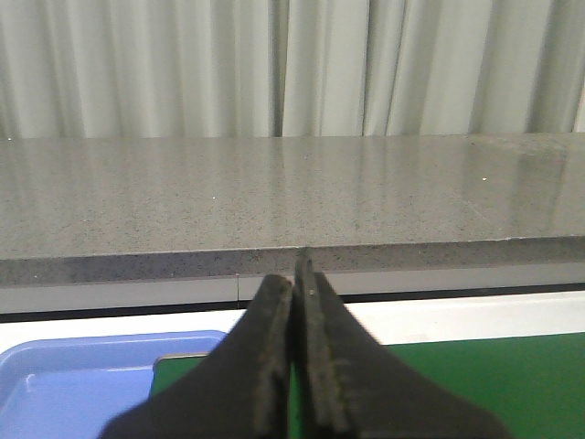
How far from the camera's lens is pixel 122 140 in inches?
44.37

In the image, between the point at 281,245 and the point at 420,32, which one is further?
the point at 420,32

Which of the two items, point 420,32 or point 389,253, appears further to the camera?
point 420,32

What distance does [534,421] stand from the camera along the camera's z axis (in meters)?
0.368

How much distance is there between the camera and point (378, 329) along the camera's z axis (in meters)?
0.586

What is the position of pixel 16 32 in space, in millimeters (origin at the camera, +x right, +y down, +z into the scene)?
(-628, -379, 1026)

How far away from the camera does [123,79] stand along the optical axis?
1108mm

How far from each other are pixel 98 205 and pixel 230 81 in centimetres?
52.2

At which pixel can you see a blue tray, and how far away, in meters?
(82, 383), 0.498 meters

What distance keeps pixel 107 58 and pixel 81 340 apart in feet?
2.570

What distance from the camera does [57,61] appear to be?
3.548ft

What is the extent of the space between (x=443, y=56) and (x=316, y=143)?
402mm

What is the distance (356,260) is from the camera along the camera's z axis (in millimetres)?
611

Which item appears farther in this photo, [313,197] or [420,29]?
[420,29]

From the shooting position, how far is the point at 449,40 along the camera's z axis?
45.16 inches

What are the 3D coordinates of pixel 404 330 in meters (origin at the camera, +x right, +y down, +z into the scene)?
(0.144, 0.170, 0.584)

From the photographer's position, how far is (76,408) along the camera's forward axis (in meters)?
0.467

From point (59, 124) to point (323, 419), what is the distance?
125.7 cm
